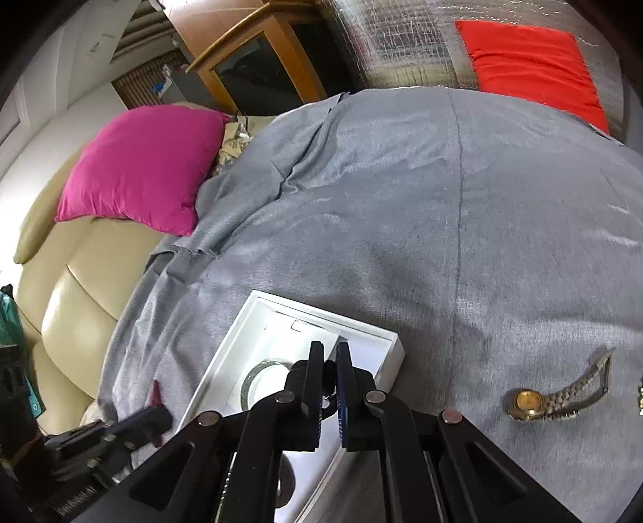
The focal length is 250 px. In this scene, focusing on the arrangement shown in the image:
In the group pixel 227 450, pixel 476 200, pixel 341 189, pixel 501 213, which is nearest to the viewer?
pixel 227 450

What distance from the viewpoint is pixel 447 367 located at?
0.495 ft

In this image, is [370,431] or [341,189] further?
[341,189]

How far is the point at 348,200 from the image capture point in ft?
1.059

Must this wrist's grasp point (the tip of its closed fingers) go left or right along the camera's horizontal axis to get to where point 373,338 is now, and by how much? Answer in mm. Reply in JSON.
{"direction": "right", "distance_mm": 29}

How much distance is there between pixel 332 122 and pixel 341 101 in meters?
0.081

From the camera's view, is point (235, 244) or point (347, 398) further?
point (235, 244)

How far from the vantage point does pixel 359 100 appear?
1.297 feet

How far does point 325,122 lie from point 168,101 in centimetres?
435.8

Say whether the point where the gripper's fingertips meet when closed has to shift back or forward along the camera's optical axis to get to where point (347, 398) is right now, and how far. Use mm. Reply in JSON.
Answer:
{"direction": "back", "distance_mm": 48}

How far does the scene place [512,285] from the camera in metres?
0.166

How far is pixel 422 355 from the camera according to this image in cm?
16.4

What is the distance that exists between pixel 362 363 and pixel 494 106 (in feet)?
1.656

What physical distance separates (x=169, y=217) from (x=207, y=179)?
0.421ft

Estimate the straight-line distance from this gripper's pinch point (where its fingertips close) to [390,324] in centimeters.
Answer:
7.9

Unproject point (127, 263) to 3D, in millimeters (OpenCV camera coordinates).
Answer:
(-410, -42, 392)

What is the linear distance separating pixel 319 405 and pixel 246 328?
0.474 feet

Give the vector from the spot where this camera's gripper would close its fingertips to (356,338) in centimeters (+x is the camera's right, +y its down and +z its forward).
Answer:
(2.3, 0.7, 6.3)

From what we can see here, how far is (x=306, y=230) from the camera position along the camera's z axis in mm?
309

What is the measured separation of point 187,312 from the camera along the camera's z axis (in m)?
0.338

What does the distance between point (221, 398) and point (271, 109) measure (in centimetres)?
87.3

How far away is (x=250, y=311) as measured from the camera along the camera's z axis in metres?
0.211

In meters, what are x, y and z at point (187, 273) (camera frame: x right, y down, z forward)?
(-0.244, -0.018, 0.388)

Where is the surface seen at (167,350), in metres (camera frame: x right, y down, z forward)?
(-0.224, 0.094, 0.292)

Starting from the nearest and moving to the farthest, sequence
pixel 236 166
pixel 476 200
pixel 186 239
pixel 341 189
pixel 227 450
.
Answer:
pixel 227 450, pixel 476 200, pixel 341 189, pixel 186 239, pixel 236 166

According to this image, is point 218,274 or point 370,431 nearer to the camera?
point 370,431

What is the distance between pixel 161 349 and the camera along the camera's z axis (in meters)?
0.302
